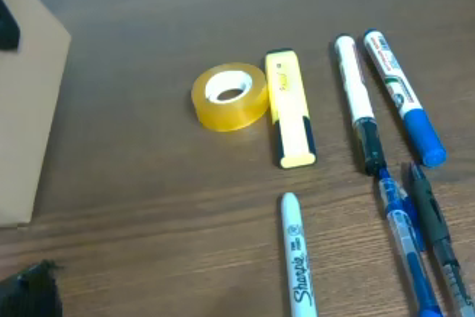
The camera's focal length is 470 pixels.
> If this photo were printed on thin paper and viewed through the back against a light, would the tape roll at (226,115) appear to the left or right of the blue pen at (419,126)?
Right.
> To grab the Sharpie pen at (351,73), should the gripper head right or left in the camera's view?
Right.
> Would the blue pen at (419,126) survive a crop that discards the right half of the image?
No.
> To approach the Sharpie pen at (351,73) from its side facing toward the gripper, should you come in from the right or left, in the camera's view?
Left.
